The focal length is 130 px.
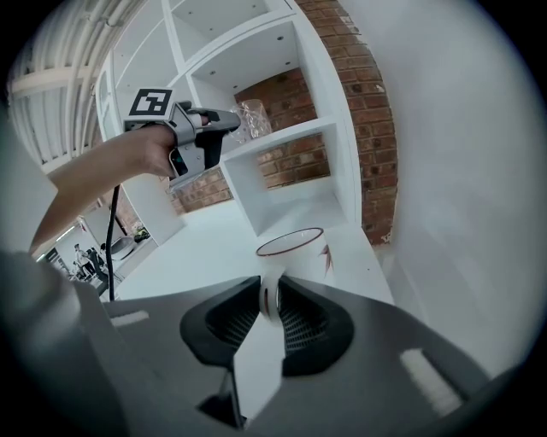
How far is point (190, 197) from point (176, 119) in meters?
0.792

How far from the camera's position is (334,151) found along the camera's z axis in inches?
11.34

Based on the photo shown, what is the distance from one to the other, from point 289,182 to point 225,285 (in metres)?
0.563

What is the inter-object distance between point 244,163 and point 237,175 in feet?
0.216

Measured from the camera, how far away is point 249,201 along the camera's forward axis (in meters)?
0.370

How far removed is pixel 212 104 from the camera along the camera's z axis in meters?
0.264

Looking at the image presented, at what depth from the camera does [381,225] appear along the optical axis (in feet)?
1.917

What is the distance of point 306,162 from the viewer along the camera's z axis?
532 millimetres

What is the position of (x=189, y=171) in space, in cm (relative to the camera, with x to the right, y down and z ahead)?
(-11.4, -6.0, 16.2)

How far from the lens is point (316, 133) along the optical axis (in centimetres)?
46.0

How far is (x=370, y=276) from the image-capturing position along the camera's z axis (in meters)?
0.177

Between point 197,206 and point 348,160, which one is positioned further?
point 197,206

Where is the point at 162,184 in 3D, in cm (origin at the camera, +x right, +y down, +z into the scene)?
(-80.9, -21.8, 80.6)

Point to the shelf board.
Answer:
(287, 134)

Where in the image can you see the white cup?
(296, 247)

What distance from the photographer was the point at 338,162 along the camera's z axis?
0.284m

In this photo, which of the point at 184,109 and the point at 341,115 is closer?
the point at 184,109

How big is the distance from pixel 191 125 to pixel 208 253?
39.4 centimetres

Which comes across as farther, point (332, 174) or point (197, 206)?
point (197, 206)
